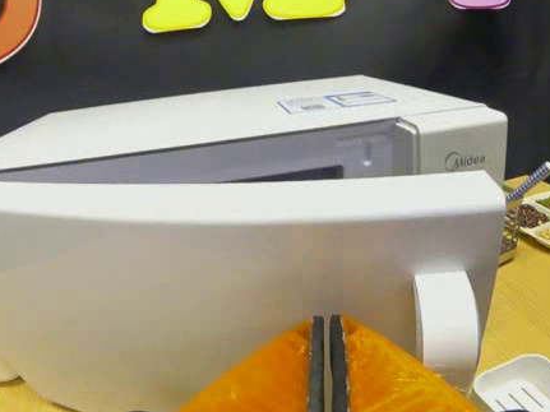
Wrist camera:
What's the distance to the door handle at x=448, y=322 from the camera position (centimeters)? 12.3cm
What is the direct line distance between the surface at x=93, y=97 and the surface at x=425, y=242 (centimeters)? 61.3cm
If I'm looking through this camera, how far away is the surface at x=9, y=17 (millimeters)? 500mm
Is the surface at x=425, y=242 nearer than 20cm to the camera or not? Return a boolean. True
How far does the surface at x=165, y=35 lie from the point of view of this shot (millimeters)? 591mm
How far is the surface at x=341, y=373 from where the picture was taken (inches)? 4.3in
